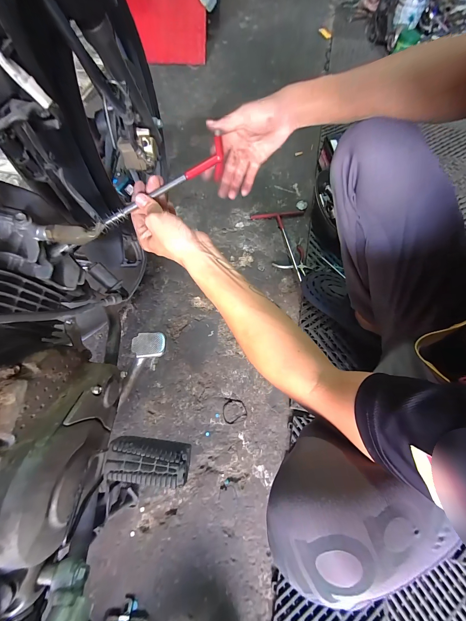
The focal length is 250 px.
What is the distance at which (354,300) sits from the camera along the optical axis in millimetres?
567

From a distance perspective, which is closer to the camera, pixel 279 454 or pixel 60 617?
pixel 60 617

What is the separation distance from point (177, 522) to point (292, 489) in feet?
1.426

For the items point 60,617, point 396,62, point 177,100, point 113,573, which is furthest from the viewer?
point 177,100

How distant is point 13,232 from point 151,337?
209mm

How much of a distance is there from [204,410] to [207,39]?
184.2 cm

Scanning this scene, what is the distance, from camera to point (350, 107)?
33.5 centimetres

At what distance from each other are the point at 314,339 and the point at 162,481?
48.2cm

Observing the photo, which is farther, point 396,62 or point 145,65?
point 145,65

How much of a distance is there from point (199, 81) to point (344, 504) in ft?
5.251

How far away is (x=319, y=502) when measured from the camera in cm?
20.1

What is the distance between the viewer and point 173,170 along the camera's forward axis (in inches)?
36.40

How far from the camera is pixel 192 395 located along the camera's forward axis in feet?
2.001

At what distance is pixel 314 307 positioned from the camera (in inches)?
26.70

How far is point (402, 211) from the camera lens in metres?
0.369

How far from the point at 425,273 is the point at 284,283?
376 mm

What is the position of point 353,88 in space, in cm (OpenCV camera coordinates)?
(16.2, -29.7, 32.1)

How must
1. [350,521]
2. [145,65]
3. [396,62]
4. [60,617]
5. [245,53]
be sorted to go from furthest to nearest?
[245,53]
[145,65]
[396,62]
[60,617]
[350,521]

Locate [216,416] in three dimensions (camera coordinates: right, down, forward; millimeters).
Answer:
(-35, 249, 588)

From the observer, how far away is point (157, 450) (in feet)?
0.968

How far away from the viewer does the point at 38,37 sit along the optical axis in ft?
0.844

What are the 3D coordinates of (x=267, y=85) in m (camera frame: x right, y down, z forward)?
(0.170, -1.081, 1.169)

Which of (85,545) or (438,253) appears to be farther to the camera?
(438,253)
